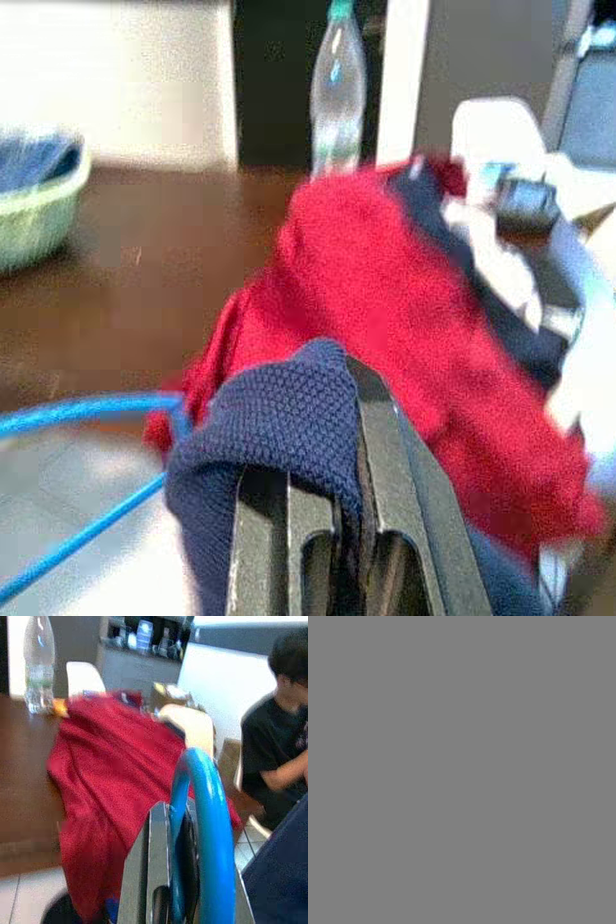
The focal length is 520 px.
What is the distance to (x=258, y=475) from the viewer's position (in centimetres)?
7.1

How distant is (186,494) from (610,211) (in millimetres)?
998

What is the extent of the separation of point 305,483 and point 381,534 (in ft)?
0.04

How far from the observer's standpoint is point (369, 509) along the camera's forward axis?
0.07 m

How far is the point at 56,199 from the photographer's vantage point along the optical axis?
0.61 m

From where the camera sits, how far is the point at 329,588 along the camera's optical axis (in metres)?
0.07

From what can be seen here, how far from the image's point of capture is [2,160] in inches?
25.11

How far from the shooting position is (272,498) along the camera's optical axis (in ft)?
0.23

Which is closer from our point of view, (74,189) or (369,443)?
(369,443)

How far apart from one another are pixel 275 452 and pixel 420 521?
0.066 ft

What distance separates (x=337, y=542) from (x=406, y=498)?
10 millimetres

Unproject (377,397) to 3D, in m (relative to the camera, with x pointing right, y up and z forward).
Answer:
(0.011, -0.014, 0.084)

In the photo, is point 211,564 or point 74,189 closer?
point 211,564

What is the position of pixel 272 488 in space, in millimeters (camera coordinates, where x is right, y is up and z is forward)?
(-5, -24, 70)

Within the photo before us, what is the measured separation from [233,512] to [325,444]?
1.8 centimetres

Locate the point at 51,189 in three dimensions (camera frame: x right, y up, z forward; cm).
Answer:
(-30.7, 14.1, 60.4)

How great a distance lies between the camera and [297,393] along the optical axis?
79 mm

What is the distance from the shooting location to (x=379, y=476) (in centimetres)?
7.0

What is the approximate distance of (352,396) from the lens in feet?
0.27

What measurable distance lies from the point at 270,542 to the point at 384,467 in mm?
18
